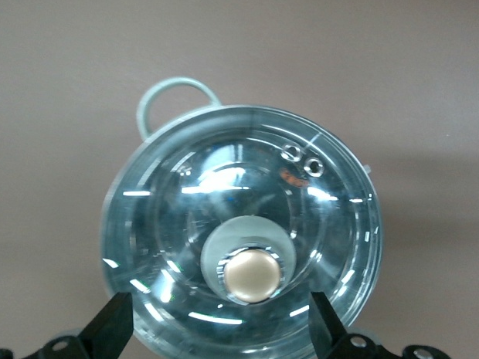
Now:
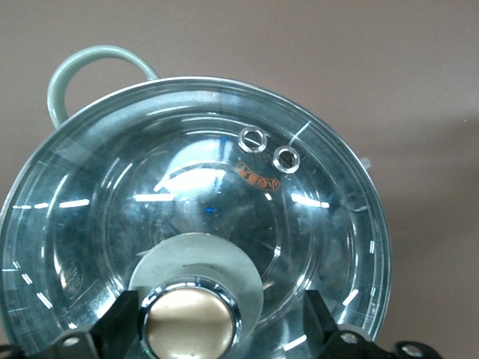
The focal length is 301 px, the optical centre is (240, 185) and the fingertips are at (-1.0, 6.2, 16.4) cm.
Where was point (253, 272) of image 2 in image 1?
[288, 244]
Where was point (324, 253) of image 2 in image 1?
[331, 238]
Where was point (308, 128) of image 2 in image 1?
[328, 143]
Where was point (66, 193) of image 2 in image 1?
[143, 185]
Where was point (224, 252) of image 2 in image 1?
[270, 228]
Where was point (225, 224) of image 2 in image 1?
[253, 210]
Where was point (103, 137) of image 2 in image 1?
[178, 144]
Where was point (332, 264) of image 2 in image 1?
[336, 247]
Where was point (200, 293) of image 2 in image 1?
[258, 254]
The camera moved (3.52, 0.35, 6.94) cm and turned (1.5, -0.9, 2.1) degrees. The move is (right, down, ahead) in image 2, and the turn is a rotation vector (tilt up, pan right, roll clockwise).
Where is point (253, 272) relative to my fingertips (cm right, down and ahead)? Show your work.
In image 1: (288, 244)
Lens distortion: small
Corrected for the turn = (288, 244) rotated by (-1.5, 0.9, -2.1) degrees = (295, 250)
Shift in x = 295 - 253 = 42 px
Pixels from centre = 295 - 240 = 55 px
Depth = (focal length × move right - pixels from centre × move ahead) / shift = (301 × 3.52 - 55 × 6.94) / 42 = (1059.52 - 381.7) / 42 = 677.82 / 42 = 16.1 cm
Right of the camera = (x - centre x) × depth / focal length = (253 - 240) × 16.1 / 301 = 0.7 cm
Down from the camera = (y - centre y) × depth / focal length = (272 - 185) × 16.1 / 301 = 4.7 cm
Offset = (right, down, depth) - fingertips = (0.7, 4.7, 16.1) - (-1.0, 6.2, 16.4) = (1.7, -1.5, -0.3) cm
Between the fingers? maybe
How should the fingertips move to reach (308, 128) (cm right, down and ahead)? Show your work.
In image 1: (328, 143)
Lens distortion: small
Corrected for the turn = (328, 143) rotated by (-1.5, 0.9, -2.1) degrees = (331, 148)
Shift in x = 331 - 308 = 23 px
Pixels from centre = 331 - 240 = 91 px
Depth = (focal length × move right - pixels from centre × move ahead) / shift = (301 × 3.52 - 91 × 6.94) / 23 = (1059.52 - 631.54) / 23 = 427.98 / 23 = 18.6 cm
Right of the camera = (x - centre x) × depth / focal length = (308 - 240) × 18.6 / 301 = 4.2 cm
Down from the camera = (y - centre y) × depth / focal length = (128 - 185) × 18.6 / 301 = -3.5 cm
Offset = (right, down, depth) - fingertips = (4.2, -3.5, 18.6) - (-1.0, 6.2, 16.4) = (5.2, -9.7, 2.2) cm
Between the fingers? no
